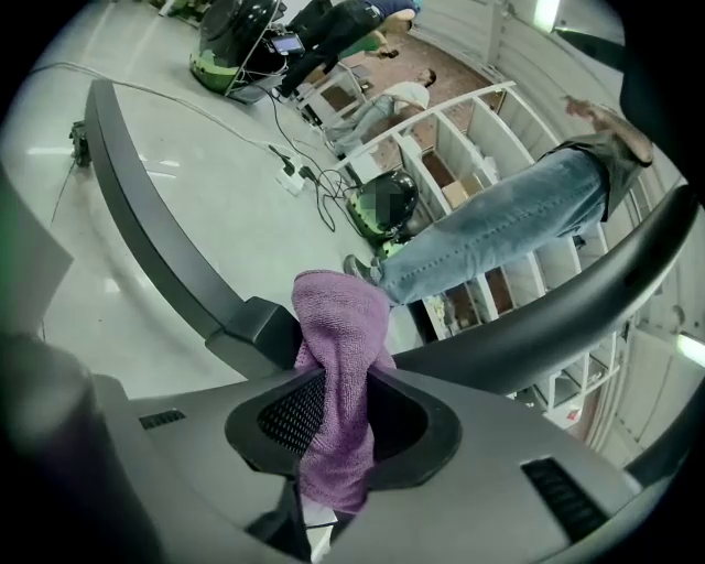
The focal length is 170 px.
which is deeper the surface at (333, 209) or the cloth @ (340, 331) Answer: surface at (333, 209)
The surface at (249, 175) and the surface at (500, 304): how much farther off is the second one? Measure in cm. Answer: 107.3
Please report the distance between the lens and the surface at (297, 195). Measure in cm. Answer: 51.5
Which one is closer up, the surface at (477, 184) or the surface at (316, 343)? Answer: surface at (316, 343)
